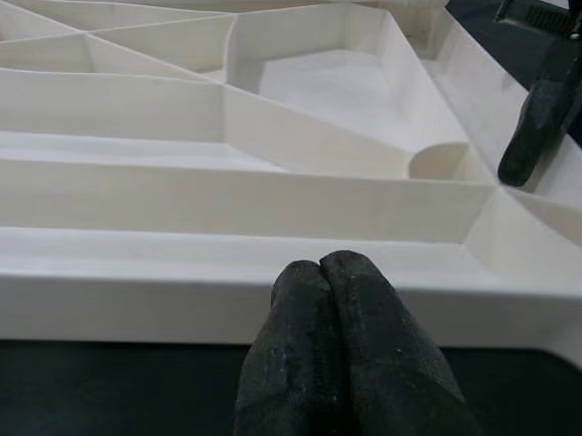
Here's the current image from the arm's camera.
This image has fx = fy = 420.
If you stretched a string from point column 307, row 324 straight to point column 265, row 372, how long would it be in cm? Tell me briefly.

Around 1.0 cm, point to point.

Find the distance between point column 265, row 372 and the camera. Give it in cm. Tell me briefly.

Point column 265, row 372 sits about 6.0 cm away.

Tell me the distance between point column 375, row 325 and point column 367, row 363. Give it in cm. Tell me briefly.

roughly 0.7 cm

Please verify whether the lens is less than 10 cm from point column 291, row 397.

yes

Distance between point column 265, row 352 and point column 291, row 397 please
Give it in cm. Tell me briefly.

It comes to 0.9 cm.

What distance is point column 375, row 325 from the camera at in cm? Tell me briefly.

It's about 6.6 cm away.

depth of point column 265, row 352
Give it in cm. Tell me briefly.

Roughly 6.3 cm.

